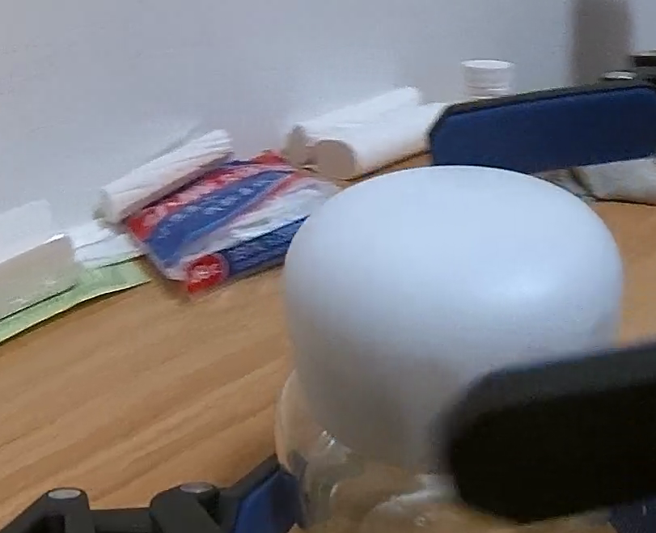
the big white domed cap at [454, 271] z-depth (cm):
9.1
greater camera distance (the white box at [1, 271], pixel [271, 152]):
pixel [271, 152]
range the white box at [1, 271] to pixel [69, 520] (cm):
33.0
